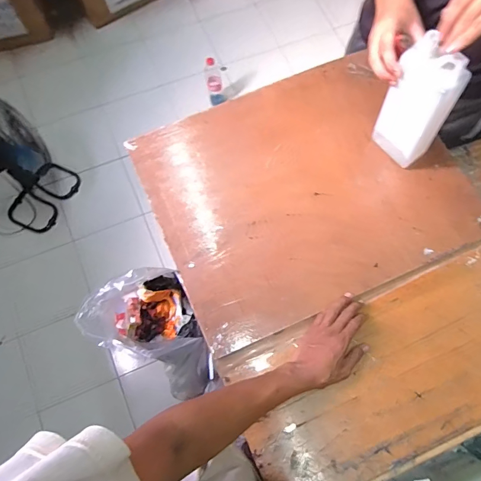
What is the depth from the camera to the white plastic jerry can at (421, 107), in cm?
63.9
